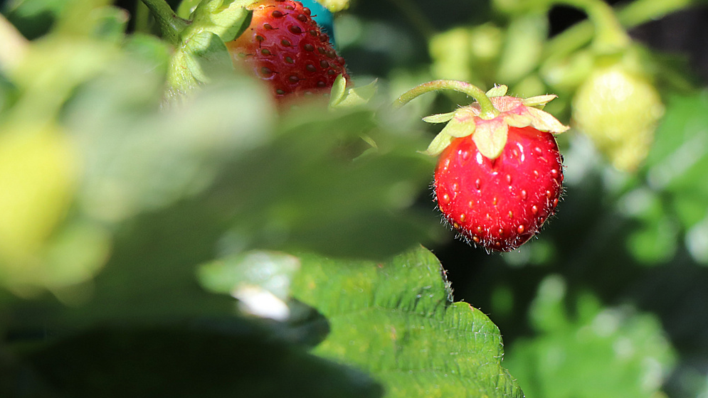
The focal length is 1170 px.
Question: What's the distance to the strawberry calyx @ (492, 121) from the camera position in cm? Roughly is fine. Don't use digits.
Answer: Seventeen centimetres.

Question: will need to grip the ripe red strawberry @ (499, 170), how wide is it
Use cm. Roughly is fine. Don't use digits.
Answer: Two centimetres.

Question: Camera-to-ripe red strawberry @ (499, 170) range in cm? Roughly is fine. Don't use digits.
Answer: Seventeen centimetres.

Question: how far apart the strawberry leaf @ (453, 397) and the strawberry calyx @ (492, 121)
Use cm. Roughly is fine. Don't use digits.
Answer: Four centimetres.

